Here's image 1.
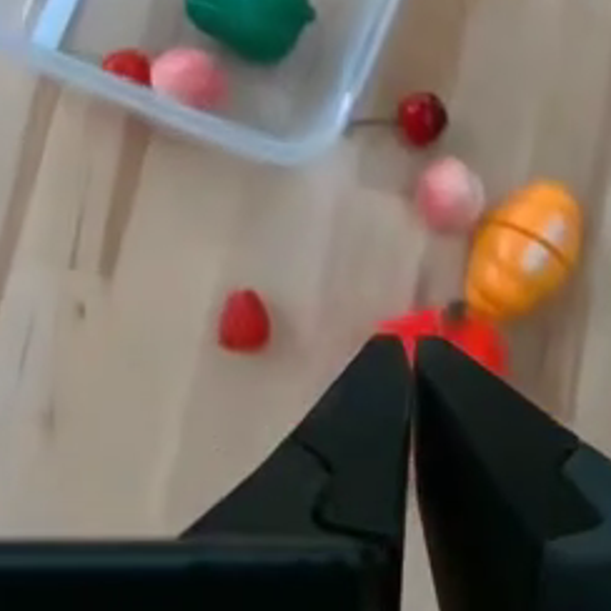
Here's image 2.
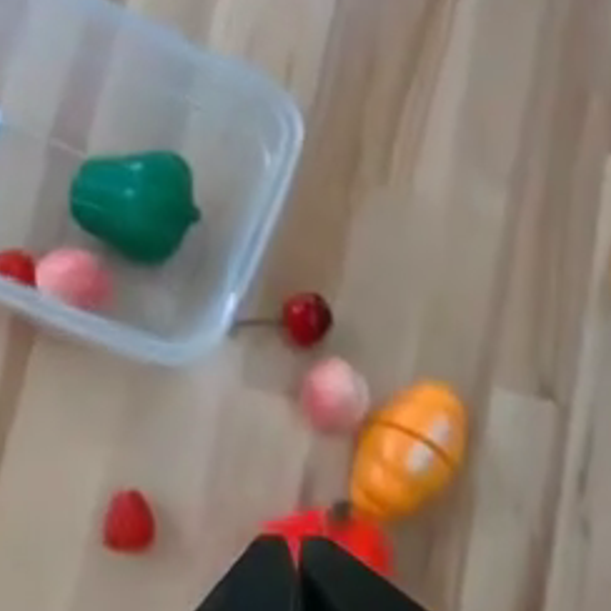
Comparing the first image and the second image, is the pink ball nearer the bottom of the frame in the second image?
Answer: Yes
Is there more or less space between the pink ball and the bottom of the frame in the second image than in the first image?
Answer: Less
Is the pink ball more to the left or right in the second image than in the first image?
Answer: Left
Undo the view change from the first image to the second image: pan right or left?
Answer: Left
